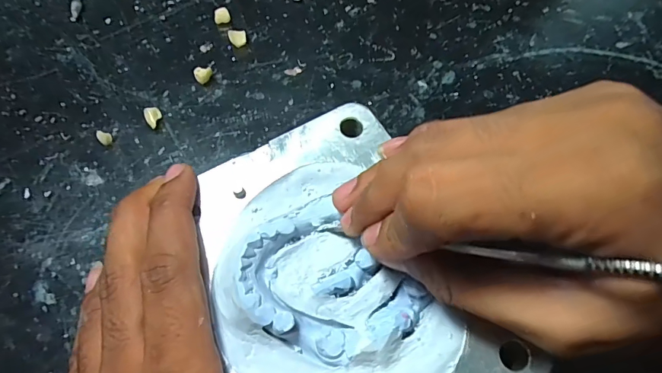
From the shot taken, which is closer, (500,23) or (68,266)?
(68,266)

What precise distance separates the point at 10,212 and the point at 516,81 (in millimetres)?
286

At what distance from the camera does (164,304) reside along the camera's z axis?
14.3cm

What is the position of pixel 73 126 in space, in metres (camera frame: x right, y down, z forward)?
(-0.143, -0.033, 0.237)

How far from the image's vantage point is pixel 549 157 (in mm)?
105

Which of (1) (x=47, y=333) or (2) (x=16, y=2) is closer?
(1) (x=47, y=333)

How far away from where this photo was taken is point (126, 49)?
0.857 ft

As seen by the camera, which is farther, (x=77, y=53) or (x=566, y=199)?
(x=77, y=53)

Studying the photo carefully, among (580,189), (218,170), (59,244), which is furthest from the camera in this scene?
(59,244)

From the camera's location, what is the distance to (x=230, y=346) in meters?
0.159

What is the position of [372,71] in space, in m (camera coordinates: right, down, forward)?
(0.025, -0.069, 0.259)

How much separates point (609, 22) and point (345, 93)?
0.180 meters

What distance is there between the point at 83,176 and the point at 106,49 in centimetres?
8.8

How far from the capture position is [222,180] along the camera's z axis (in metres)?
0.186

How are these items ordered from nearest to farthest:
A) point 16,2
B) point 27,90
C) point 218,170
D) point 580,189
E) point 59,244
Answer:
point 580,189 → point 218,170 → point 59,244 → point 27,90 → point 16,2

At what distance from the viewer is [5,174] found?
0.225 meters

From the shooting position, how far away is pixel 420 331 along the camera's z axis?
162 mm

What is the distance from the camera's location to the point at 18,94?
246mm

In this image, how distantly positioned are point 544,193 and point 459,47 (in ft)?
0.628

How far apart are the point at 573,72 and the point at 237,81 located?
0.202 metres

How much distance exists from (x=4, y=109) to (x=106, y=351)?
17.2cm

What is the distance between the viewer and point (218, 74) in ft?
0.841

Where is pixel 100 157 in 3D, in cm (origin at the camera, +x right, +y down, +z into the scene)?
(-12.4, -1.5, 23.0)
